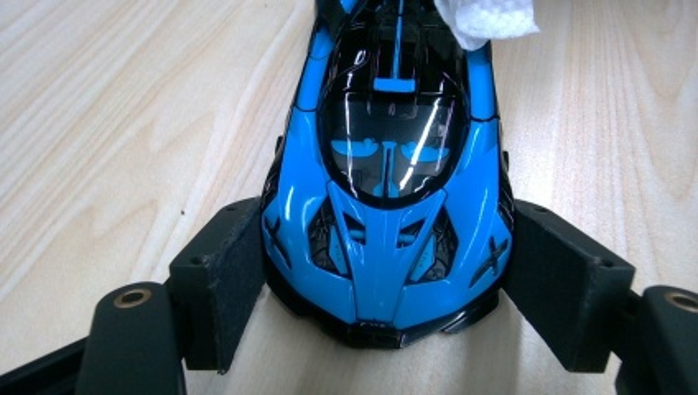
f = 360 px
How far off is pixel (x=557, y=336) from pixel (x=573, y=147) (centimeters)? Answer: 8.1 cm
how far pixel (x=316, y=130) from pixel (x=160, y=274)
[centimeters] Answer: 7.1 cm
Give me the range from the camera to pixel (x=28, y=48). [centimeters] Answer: 17.1 cm
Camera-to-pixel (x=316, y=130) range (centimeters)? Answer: 9.4 cm
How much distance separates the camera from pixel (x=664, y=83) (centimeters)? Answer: 13.6 cm
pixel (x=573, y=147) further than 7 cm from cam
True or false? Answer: true
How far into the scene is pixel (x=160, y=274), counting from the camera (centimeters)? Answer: 11.5 cm
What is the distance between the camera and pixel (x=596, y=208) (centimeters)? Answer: 11.5 cm
